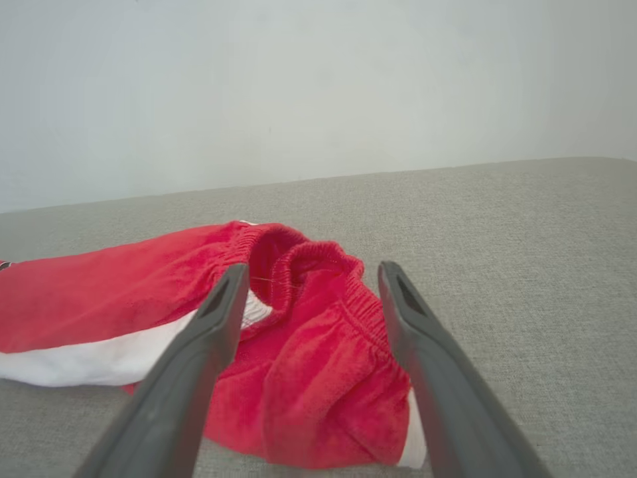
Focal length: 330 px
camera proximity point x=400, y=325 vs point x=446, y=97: Point x=400, y=325
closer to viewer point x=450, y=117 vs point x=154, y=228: Point x=154, y=228
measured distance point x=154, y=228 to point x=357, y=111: 34.1 centimetres
